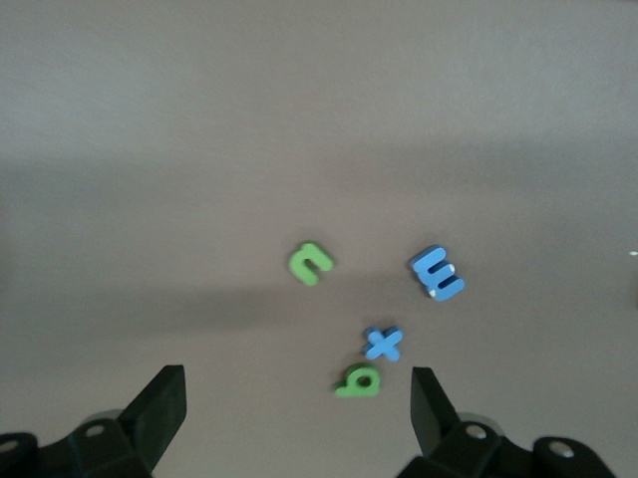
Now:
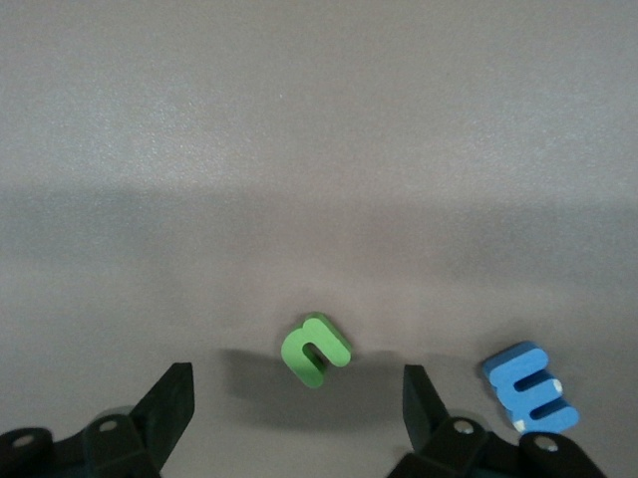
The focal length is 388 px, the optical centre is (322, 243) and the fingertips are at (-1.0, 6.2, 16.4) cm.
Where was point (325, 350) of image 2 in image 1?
[317, 262]
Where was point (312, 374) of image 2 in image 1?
[309, 277]
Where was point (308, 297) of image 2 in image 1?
[303, 231]
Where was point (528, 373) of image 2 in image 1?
[435, 263]
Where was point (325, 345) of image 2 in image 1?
[317, 258]
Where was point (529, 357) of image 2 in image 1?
[435, 253]
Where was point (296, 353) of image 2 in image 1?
[298, 265]
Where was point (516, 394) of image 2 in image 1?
[429, 275]
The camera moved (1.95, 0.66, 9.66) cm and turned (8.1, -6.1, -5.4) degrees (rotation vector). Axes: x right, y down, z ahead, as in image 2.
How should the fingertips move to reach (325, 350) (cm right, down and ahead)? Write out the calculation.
In image 1: (317, 262)
Lens distortion: small
With the camera's turn undone = (317, 262) rotated by (-8.1, 6.1, 5.4) degrees = (354, 319)
Parallax in y = 319 - 350 = -31 px
Pixels from centre = 319 - 243 = 76 px
Depth = (focal length * move down - pixels from centre * move ahead) / parallax = (388 * 0.66 - 76 * 9.66) / (-31) = (256.08 - 734.16) / (-31) = -478.08 / (-31) = 15.4 cm
Right of the camera = (x - centre x) * depth / focal length = (325 - 322) * 15.4 / 388 = 0.1 cm
Down from the camera = (y - centre y) * depth / focal length = (350 - 243) * 15.4 / 388 = 4.2 cm
From the fingertips = (right, down, depth) - fingertips = (0.1, 4.2, 15.4) - (-1.0, 6.2, 16.4) = (1.1, -2.0, -1.0) cm
Would closing now pinch that exact spot? no
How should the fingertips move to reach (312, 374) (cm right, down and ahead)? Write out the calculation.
In image 1: (309, 277)
Lens distortion: small
With the camera's turn undone = (309, 277) rotated by (-8.1, 6.1, 5.4) degrees = (345, 334)
Parallax in y = 334 - 374 = -40 px
Pixels from centre = 334 - 243 = 91 px
Depth = (focal length * move down - pixels from centre * move ahead) / parallax = (388 * 0.66 - 91 * 9.66) / (-40) = (256.08 - 879.06) / (-40) = -622.98 / (-40) = 15.6 cm
Right of the camera = (x - centre x) * depth / focal length = (312 - 322) * 15.6 / 388 = -0.4 cm
Down from the camera = (y - centre y) * depth / focal length = (374 - 243) * 15.6 / 388 = 5.3 cm
From the fingertips = (right, down, depth) - fingertips = (-0.4, 5.3, 15.6) - (-1.0, 6.2, 16.4) = (0.6, -0.9, -0.8) cm
Would closing now pinch that exact spot? yes
